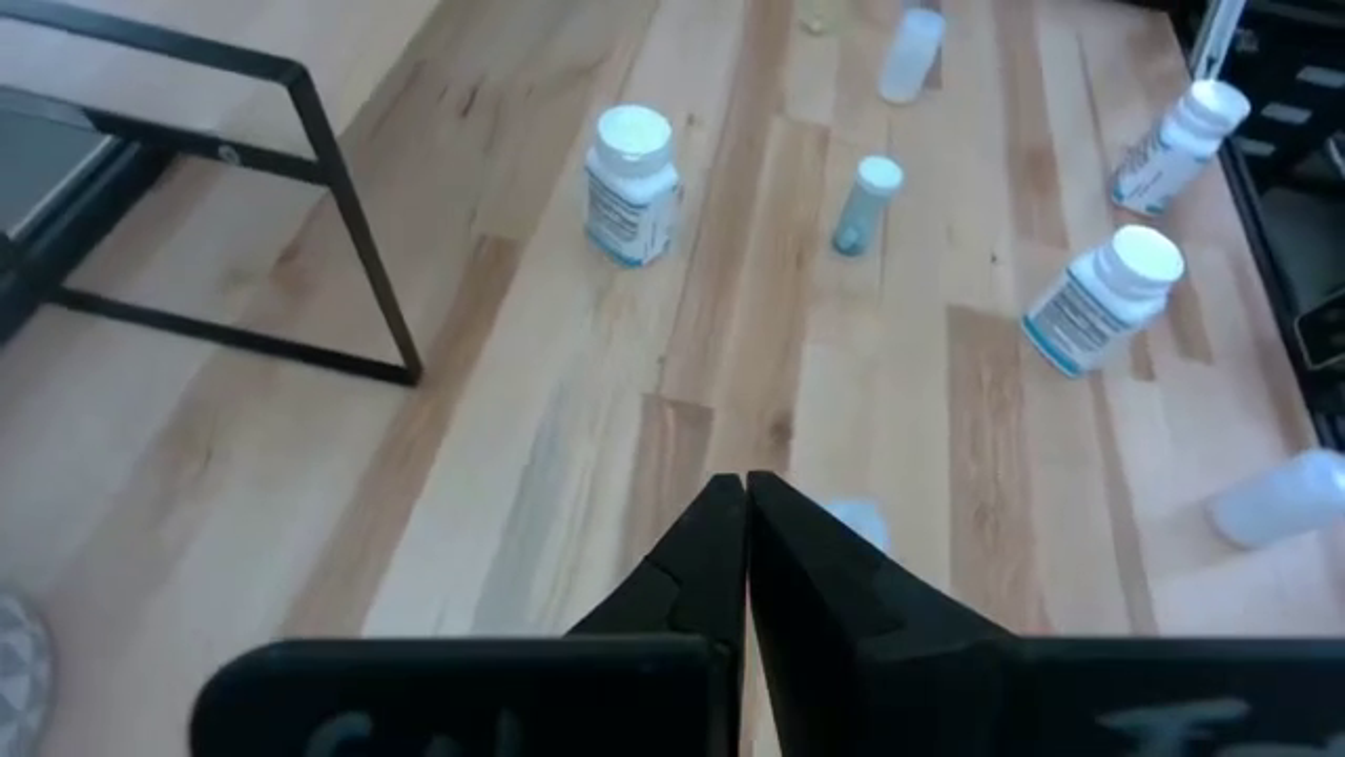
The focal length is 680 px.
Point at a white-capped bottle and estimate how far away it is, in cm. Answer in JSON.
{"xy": [1165, 160], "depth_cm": 46.0}
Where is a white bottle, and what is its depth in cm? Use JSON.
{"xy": [1104, 301], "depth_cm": 36.7}
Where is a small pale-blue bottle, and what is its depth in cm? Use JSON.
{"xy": [879, 177], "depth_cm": 39.2}
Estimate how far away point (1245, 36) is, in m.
0.621
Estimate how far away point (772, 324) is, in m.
0.404
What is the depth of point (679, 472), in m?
0.348
